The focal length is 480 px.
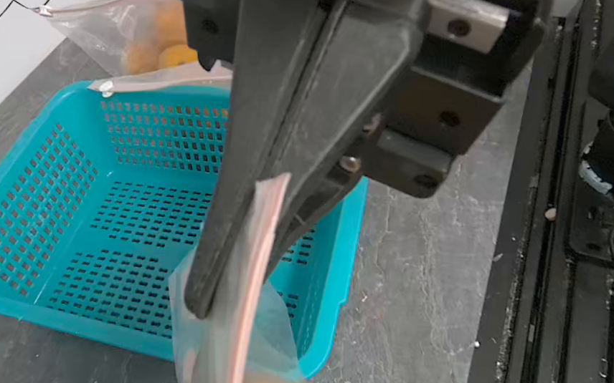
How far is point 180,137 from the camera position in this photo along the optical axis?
514 millimetres

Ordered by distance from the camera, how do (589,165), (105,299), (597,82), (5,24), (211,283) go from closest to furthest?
(211,283) < (597,82) < (105,299) < (589,165) < (5,24)

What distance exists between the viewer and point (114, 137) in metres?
0.53

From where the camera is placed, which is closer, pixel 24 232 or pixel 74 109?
pixel 24 232

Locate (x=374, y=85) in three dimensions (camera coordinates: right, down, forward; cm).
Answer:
(1.5, -2.3, 11.9)

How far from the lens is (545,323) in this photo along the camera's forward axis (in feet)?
1.39

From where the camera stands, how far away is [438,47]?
0.14 m

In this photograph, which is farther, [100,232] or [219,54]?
[100,232]

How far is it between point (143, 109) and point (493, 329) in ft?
1.27

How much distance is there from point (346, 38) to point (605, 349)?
0.39 m

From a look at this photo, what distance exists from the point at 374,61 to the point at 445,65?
35mm

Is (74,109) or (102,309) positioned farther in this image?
(74,109)

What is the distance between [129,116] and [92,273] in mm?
166

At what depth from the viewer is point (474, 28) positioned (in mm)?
137

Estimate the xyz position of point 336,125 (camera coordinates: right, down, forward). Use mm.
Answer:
(6, -14, 117)

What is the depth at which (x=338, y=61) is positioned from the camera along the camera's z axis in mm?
120

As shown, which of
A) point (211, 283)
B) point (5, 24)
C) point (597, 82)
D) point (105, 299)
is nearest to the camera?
point (211, 283)

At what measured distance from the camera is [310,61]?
122 mm

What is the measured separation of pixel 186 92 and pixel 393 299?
0.27m

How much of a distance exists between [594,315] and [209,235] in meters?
0.41

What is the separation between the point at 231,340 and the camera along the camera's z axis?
102 millimetres

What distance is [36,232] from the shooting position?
1.520 ft

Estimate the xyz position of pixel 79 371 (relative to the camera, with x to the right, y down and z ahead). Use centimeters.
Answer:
(-21.2, 15.7, 41.3)
